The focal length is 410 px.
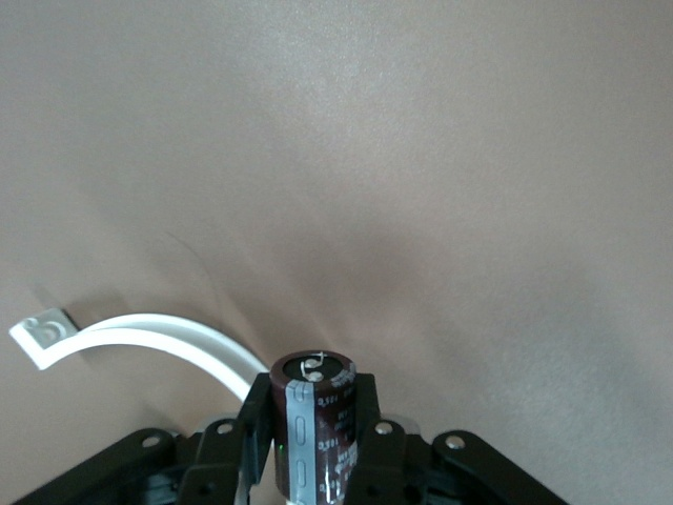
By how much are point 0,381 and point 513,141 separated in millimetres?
299

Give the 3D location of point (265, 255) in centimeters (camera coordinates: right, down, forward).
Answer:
(-3.5, -0.1, 19.5)

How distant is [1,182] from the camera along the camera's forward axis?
0.21 m

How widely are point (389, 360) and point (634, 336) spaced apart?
10.7 cm

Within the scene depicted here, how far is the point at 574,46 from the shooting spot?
16.1 centimetres

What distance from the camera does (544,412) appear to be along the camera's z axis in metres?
0.19

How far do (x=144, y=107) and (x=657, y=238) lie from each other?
0.770ft

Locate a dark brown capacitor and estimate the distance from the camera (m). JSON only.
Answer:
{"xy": [315, 421], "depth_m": 0.127}

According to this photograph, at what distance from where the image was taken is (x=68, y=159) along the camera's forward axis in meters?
0.20

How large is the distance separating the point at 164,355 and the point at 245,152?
0.11 meters

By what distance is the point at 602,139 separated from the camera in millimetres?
165

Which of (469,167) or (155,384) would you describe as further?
(155,384)

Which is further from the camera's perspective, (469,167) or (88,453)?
(88,453)

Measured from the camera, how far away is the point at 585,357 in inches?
7.07

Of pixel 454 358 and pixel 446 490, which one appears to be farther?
pixel 454 358

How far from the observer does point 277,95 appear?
0.18m

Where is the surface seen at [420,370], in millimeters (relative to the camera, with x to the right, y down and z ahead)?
(38, 54, 192)

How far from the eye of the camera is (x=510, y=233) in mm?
176
